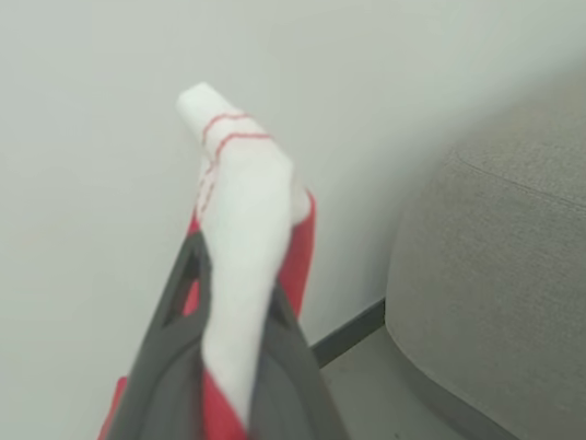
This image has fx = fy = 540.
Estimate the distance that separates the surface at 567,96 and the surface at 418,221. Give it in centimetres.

18.7

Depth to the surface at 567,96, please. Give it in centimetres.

52.3

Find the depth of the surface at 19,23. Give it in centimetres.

29.4

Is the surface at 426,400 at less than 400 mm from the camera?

No.

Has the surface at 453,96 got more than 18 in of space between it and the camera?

Yes.

